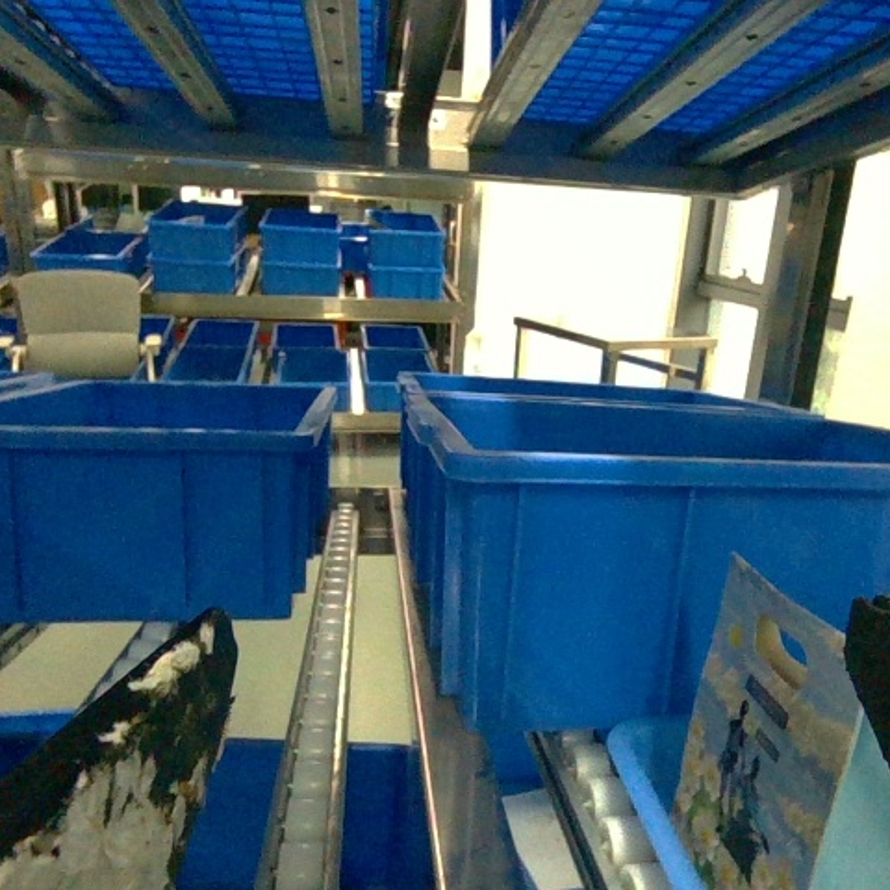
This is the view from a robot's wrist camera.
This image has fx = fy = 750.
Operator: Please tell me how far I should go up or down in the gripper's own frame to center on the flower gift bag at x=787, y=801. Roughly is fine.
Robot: 0.19 m down.
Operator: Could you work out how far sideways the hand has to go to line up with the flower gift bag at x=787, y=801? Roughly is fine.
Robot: 0.11 m right.
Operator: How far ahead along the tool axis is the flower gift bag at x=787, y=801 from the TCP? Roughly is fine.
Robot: 0.11 m.
